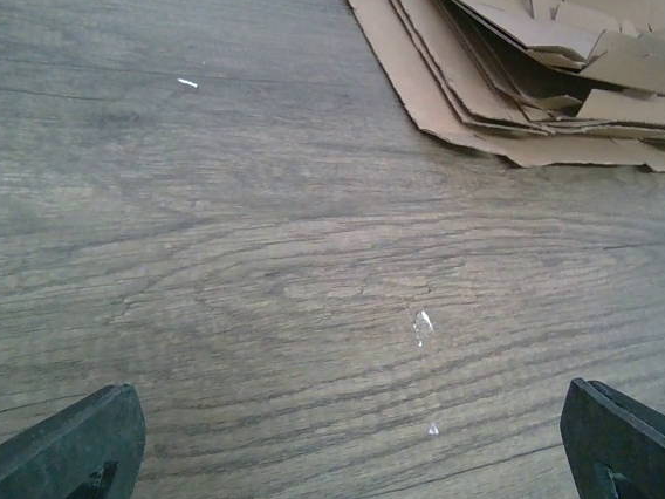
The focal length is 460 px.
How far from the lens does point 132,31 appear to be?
34.7 centimetres

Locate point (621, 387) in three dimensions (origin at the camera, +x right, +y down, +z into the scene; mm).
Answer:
(182, 87, 281)

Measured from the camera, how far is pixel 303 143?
328mm

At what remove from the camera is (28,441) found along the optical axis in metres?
0.070

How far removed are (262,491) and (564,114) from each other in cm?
40.1

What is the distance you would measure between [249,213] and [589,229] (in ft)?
0.906

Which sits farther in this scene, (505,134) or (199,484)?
(505,134)

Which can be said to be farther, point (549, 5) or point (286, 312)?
point (549, 5)

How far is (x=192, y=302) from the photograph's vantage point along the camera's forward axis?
23.5cm

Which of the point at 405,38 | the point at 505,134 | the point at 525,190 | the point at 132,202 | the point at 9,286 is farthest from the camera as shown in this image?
the point at 405,38

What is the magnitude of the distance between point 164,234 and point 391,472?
0.168 metres

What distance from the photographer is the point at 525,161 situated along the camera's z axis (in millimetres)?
374

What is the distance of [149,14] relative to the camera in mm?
364

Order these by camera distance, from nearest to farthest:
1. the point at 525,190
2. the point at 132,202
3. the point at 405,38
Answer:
1. the point at 132,202
2. the point at 525,190
3. the point at 405,38

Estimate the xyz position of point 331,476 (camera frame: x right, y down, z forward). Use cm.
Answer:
(0.0, 10.1, 20.6)

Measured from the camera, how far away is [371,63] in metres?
0.416

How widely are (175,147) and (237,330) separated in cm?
13.1

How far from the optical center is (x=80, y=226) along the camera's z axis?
0.242m

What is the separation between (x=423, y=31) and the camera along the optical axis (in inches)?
18.03

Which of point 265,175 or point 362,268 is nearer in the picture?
point 362,268

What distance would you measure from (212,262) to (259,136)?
110 mm

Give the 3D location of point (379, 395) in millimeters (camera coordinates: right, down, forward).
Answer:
(24, 74, 234)

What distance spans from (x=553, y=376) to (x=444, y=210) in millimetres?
131
